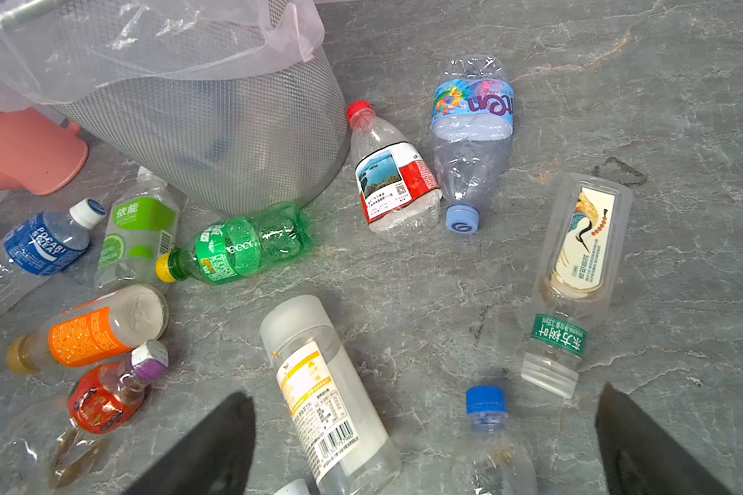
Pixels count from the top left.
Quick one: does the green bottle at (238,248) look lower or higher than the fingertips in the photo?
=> The green bottle at (238,248) is higher in the photo.
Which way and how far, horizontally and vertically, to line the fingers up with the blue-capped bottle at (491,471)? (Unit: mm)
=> The offset is 45 millimeters to the right and 185 millimeters down.
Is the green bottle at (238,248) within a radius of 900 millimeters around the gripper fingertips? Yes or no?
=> yes
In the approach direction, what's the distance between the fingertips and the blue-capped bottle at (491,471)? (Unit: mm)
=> Estimated 96 millimeters.
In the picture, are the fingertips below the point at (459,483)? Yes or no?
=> No.
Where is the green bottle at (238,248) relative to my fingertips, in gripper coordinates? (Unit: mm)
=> The TCP reaches the green bottle at (238,248) after a tool-frame translation of 185 millimeters to the left, 132 millimeters down and 263 millimeters forward.
